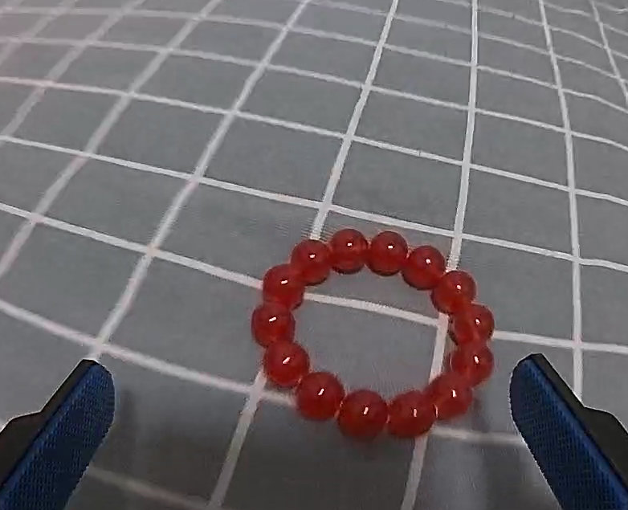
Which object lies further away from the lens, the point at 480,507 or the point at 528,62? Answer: The point at 528,62 is more distant.
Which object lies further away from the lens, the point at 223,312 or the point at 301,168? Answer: The point at 301,168 is more distant.
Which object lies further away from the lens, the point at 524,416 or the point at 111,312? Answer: The point at 111,312 is more distant.
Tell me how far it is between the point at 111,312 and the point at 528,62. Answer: Roughly 9.6 inches in a straight line.
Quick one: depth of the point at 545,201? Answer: It's 7.3 inches away.
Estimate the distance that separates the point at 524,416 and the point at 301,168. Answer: About 4.8 inches.
